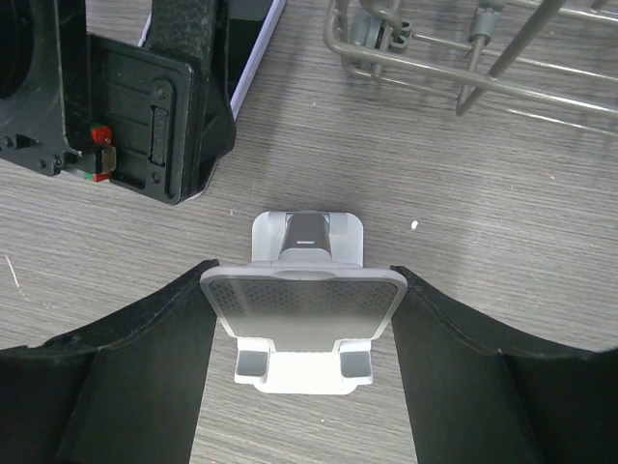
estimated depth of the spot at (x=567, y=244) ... 21cm
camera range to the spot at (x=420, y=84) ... 22cm
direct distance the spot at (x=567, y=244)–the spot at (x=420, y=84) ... 12cm
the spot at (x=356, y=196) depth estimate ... 23cm
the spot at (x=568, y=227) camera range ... 21cm
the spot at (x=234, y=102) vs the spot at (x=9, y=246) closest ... the spot at (x=234, y=102)
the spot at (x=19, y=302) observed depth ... 27cm
